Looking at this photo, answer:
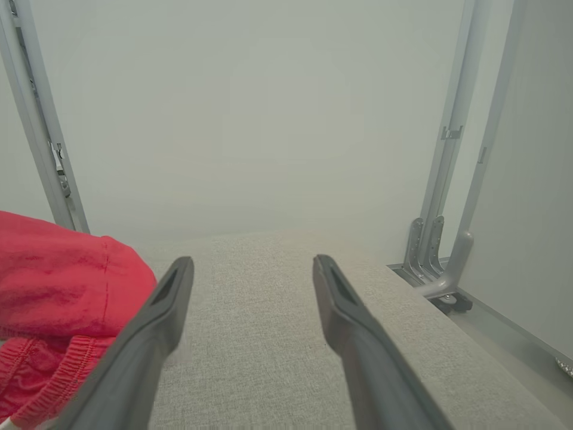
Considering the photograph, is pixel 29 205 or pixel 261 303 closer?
pixel 261 303

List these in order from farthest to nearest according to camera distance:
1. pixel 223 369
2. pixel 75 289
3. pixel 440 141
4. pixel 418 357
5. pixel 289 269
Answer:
pixel 440 141
pixel 289 269
pixel 418 357
pixel 223 369
pixel 75 289

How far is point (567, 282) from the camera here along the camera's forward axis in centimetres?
61.1

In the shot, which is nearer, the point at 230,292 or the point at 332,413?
the point at 332,413

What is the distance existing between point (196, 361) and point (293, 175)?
0.632m

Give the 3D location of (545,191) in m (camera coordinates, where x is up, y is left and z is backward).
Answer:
(0.046, -0.520, -0.644)

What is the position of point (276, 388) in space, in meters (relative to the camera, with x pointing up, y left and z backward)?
(-0.137, 0.008, -0.223)

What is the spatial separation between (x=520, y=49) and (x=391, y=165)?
350mm

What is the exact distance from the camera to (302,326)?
0.953 feet

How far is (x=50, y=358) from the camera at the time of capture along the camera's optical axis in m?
0.180

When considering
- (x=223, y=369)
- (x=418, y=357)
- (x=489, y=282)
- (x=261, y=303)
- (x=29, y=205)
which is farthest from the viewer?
(x=489, y=282)

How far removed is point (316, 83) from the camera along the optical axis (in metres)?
0.750

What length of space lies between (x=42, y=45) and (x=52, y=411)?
73.2 centimetres

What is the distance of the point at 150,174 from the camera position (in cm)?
71.6

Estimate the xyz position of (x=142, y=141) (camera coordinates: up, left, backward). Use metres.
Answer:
(0.179, 0.346, -0.687)

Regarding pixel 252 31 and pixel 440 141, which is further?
pixel 440 141

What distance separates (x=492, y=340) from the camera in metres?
0.801

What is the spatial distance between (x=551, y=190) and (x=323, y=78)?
533 millimetres

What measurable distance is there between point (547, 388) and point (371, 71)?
82.9 cm

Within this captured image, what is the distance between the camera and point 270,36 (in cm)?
68.8

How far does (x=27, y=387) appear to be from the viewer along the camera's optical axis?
0.547 ft

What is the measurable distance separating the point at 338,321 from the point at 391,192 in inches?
34.90

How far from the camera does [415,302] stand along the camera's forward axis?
1.176ft
